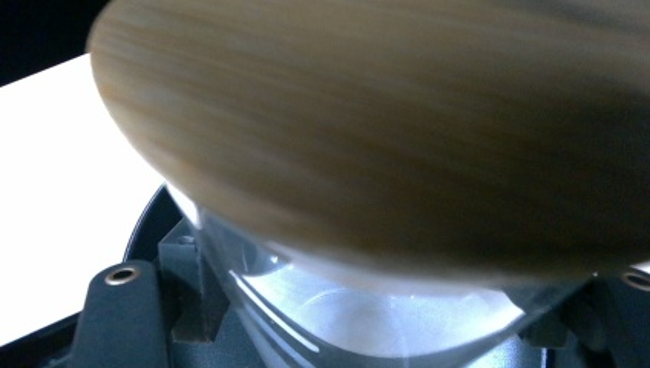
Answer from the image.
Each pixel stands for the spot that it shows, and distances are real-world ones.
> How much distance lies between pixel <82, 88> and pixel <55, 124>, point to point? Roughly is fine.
6 centimetres
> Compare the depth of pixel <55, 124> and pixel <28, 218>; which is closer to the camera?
pixel <28, 218>
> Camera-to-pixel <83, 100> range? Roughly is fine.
34 centimetres
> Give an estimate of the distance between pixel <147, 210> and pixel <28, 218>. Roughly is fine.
12 centimetres
